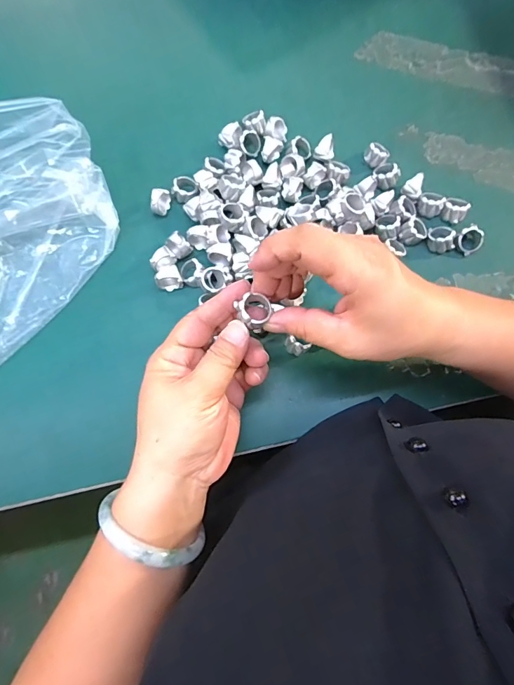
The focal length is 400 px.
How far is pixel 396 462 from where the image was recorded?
0.21 meters

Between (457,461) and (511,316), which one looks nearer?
(457,461)

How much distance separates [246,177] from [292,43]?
167mm

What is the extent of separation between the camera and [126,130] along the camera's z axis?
0.39m

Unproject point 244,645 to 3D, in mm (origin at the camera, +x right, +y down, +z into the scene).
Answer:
(-5, 126, 171)

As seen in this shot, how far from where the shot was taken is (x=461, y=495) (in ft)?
0.59

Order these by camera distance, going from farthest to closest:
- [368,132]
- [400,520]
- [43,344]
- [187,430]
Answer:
[368,132], [43,344], [187,430], [400,520]

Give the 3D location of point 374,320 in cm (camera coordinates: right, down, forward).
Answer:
(6.5, -1.3, 22.0)

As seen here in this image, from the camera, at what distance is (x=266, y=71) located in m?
0.39

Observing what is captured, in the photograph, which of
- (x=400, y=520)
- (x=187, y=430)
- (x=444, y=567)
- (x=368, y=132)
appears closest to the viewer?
(x=444, y=567)

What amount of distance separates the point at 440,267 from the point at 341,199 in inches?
4.16

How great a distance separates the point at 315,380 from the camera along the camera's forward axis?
332 mm

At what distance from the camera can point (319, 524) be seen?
0.20 metres

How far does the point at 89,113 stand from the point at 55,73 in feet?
0.20

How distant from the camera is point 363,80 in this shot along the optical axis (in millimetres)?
388

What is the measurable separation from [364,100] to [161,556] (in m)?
0.42

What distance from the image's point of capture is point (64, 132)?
11.46 inches

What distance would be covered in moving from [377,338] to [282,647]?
150 mm

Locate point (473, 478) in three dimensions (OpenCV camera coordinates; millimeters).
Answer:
(99, 62, 184)

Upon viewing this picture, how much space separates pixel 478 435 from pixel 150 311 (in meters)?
0.26

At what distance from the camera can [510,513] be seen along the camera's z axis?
0.17 metres

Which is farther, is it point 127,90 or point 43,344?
point 127,90

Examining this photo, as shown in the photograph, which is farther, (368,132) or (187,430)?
(368,132)
